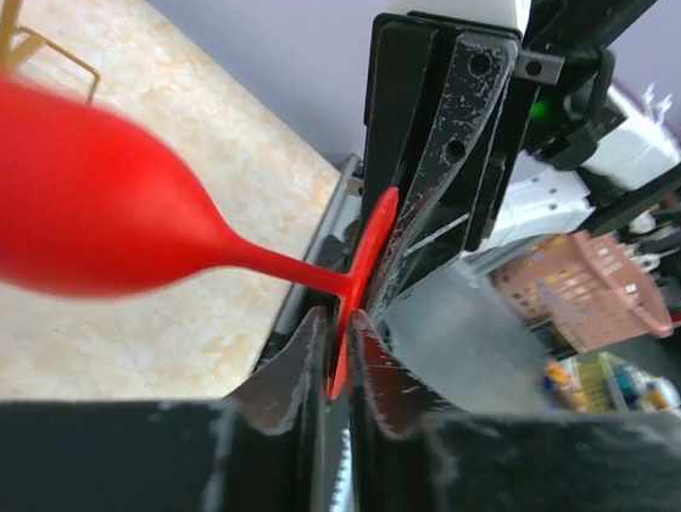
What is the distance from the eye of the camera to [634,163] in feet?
1.394

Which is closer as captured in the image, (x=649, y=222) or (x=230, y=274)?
(x=230, y=274)

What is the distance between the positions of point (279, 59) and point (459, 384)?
53.1 centimetres

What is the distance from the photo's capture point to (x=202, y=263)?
168 millimetres

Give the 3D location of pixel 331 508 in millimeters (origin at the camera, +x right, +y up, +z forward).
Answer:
(-8, -225, 419)

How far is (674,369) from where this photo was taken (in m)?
4.266

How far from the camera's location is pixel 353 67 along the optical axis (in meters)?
0.691

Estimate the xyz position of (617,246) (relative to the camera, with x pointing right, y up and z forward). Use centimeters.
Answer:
(55.1, 1.8, 94.7)

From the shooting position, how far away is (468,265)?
849mm

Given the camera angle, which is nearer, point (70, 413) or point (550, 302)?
point (70, 413)

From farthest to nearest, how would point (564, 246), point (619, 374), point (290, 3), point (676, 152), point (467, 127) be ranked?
point (619, 374)
point (564, 246)
point (290, 3)
point (676, 152)
point (467, 127)

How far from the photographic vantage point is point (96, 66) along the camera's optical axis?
1.686 ft

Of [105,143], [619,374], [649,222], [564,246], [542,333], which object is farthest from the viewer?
[649,222]

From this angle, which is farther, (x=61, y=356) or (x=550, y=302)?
(x=550, y=302)

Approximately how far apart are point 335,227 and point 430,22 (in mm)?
466

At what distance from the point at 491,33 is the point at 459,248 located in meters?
0.094

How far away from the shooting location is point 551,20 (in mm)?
233

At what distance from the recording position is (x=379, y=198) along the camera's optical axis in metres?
0.192

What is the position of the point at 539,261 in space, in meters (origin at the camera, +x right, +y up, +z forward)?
(0.343, -0.009, 0.823)

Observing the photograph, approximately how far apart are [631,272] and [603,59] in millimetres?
843

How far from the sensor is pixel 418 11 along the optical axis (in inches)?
7.75

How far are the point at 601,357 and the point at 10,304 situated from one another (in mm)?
1191
